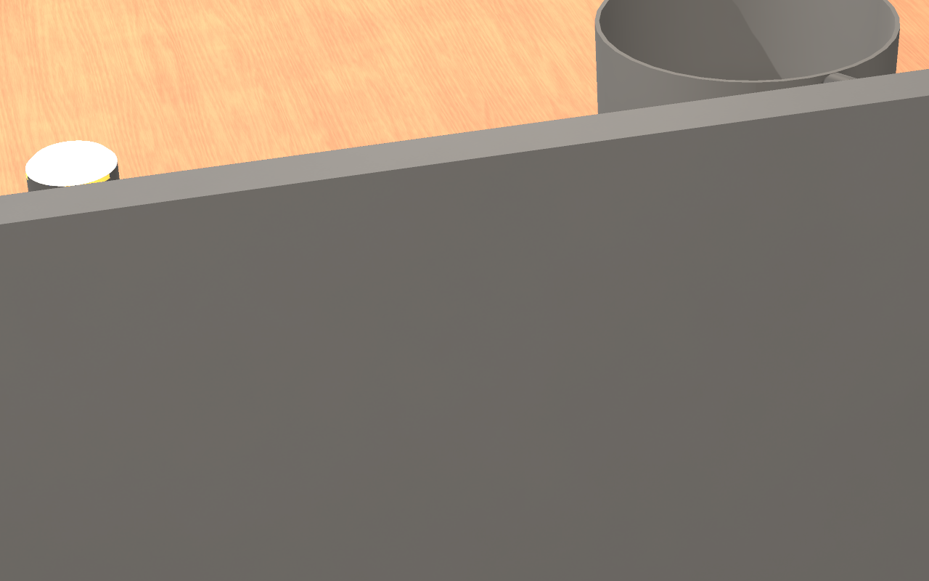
Prompt: How much more distant than pixel (318, 332) is pixel (870, 72)?
Response: 0.72 m

Prompt: Pixel (820, 49) — depth?
Response: 1.65 m

Prompt: Need to know the nearer one: pixel (268, 285) or pixel (852, 10).
Response: pixel (268, 285)

